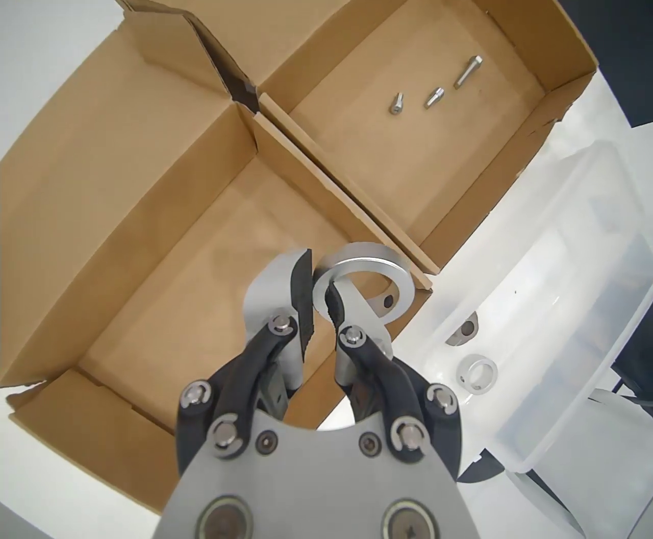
- From this vantage point, how far off is the spot at pixel (305, 494)?
- 4.9 cm
- Measure the straight-line distance from the spot at pixel (112, 35) to the spot at pixel (305, 494).
- 46.8 cm
- is the spot at pixel (265, 349) nearer to camera compared to the spot at pixel (161, 22)
Return a boolean.
- true
- Please report the distance between the lens and the spot at pixel (247, 279).
- 25.7 cm
- Estimate depth: the spot at pixel (542, 56).
- 26.1 cm
- Calculate the distance from the spot at pixel (265, 349) to the spot at pixel (247, 279).
- 19.0 cm
- The spot at pixel (266, 177) is less than 59 cm from camera, true? Return a boolean.
- true
